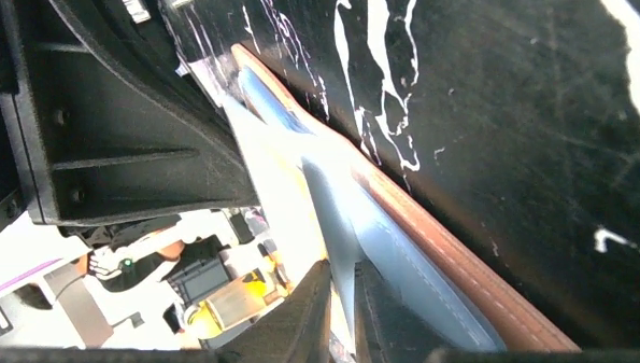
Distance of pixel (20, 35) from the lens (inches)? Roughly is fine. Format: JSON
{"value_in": 6}
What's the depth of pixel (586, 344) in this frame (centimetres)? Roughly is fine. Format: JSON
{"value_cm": 6}
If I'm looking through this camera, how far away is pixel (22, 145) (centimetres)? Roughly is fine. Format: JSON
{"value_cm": 16}
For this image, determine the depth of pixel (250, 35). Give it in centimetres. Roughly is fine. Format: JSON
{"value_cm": 16}
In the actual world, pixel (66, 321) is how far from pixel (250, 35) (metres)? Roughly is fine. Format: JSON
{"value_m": 1.04}
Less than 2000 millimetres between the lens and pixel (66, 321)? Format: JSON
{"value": true}
